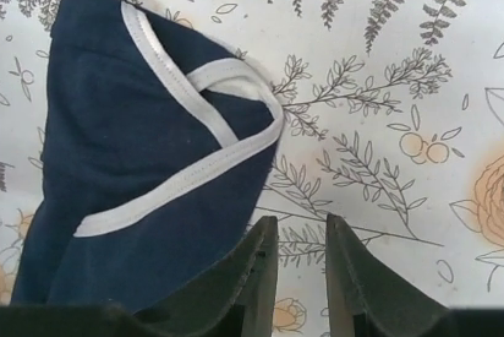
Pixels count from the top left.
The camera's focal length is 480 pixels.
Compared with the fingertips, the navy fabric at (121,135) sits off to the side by 79 mm left.
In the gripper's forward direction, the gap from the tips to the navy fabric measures 63 mm.
